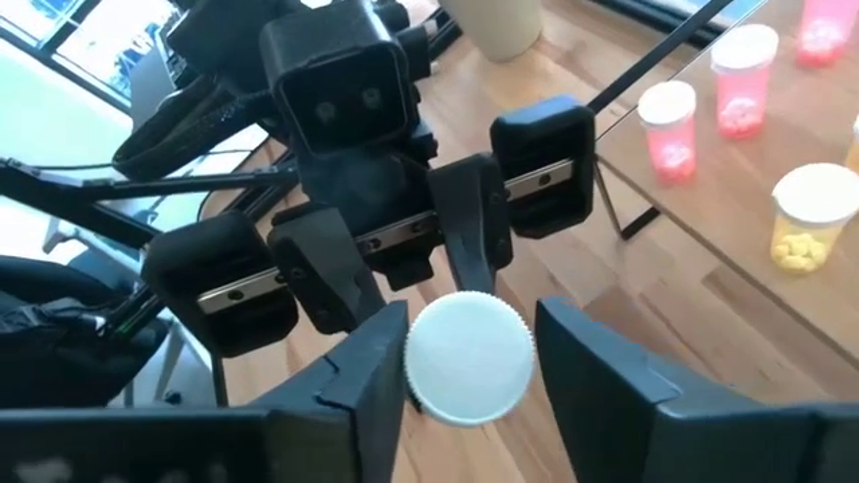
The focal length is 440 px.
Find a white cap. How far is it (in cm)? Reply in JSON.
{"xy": [470, 341], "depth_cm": 9.2}
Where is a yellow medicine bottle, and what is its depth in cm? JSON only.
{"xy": [815, 193], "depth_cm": 17.3}
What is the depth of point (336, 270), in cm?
16.7
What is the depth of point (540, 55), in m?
0.59
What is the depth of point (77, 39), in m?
3.11
